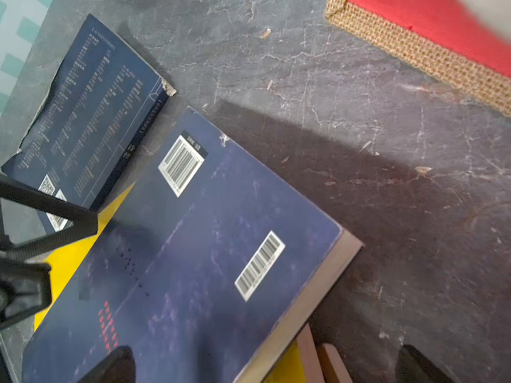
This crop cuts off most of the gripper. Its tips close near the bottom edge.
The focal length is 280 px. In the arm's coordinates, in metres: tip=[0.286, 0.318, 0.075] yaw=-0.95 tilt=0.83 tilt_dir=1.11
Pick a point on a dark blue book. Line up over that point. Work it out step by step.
Dark blue book: at (108, 93)
Where the gripper would land: (277, 364)
Offset right in the picture: about -0.195 m
Offset up in the picture: about 0.190 m
Picture right, in the arm's axes = (cos(yaw), sin(yaw)) = (cos(-0.95), sin(-0.95)) = (0.582, -0.813)
Picture up, in the arm's axes = (-sin(yaw), cos(yaw)) = (0.813, 0.582)
Move = offset right * picture right + offset up * picture up = -0.195 * (0.582, -0.813) + 0.190 * (0.813, 0.582) = (0.041, 0.269) m
New position = tip + move = (0.286, 0.318) + (0.041, 0.269) = (0.327, 0.587) m
Length of the move = sqrt(0.041^2 + 0.269^2) = 0.272 m
Lined up before moving (within 0.02 m)? 0.272 >= 0.02, so no
